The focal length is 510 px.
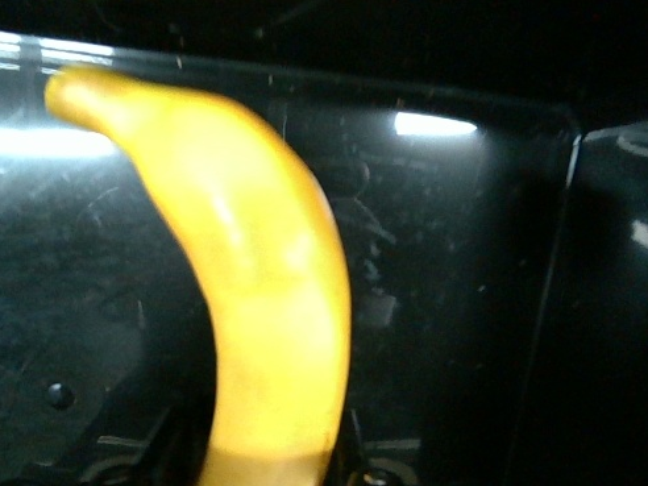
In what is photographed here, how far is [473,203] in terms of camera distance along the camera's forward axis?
0.155m

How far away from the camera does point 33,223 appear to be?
0.148 m

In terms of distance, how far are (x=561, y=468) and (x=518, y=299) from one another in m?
0.050

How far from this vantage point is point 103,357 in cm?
15.4

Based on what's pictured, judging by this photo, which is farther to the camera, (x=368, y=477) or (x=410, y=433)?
(x=410, y=433)

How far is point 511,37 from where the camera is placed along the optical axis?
118 millimetres

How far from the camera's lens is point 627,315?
137 mm

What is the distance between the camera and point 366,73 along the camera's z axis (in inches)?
5.75

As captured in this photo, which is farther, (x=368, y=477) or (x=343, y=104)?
(x=343, y=104)

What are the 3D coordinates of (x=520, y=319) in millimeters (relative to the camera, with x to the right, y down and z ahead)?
(61, 24, 161)

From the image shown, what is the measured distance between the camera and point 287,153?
0.124m

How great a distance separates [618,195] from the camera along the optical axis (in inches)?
5.61

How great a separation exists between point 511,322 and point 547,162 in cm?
4.9

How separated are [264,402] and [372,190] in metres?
0.069

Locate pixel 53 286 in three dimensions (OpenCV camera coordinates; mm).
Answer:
(-83, 13, 150)

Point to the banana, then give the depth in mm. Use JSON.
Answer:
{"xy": [261, 322], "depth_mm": 118}

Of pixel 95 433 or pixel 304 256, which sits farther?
pixel 95 433

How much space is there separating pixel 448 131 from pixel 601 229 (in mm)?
50
